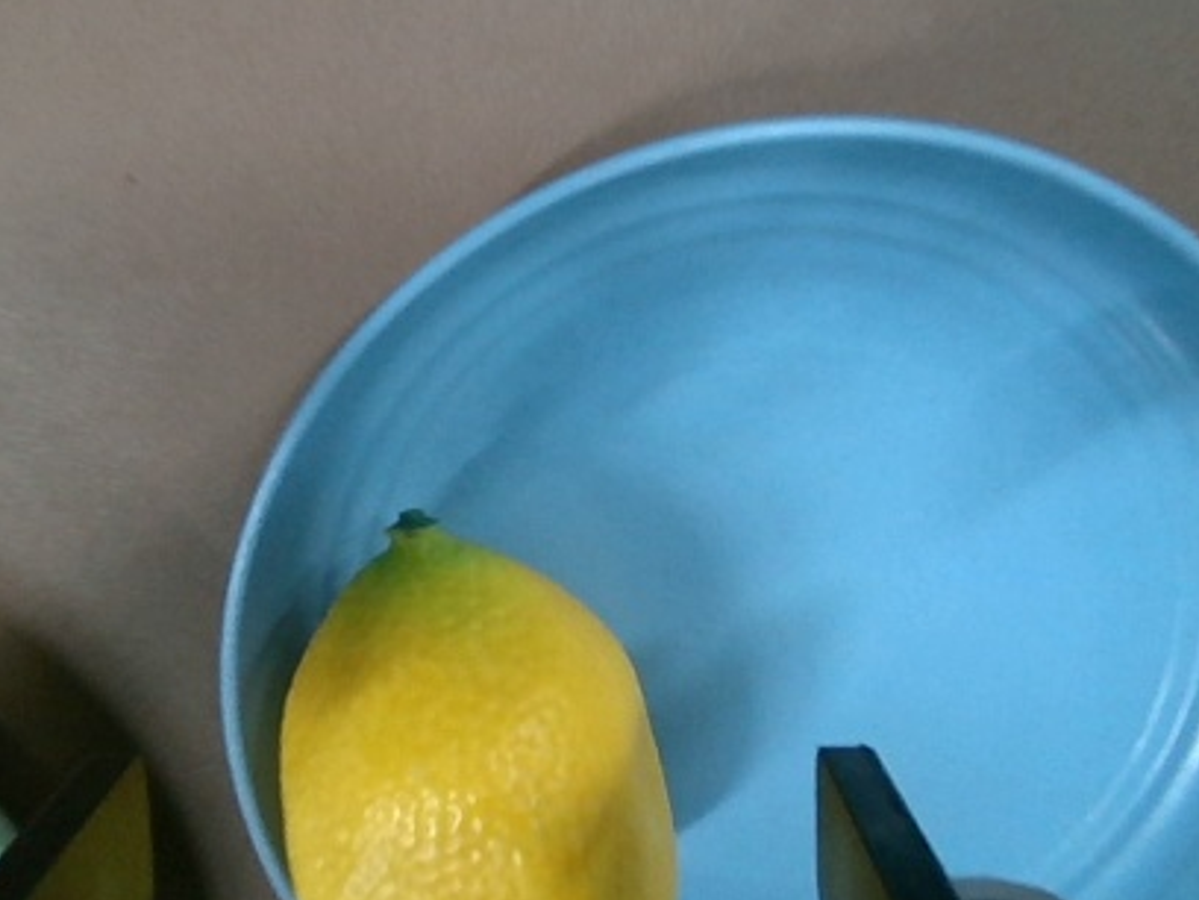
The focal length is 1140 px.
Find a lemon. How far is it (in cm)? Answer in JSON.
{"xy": [483, 807], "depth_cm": 15.7}
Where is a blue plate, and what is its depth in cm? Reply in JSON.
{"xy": [965, 495], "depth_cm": 20.1}
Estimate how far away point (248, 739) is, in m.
0.19
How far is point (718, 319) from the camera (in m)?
0.19
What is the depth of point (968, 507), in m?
0.20
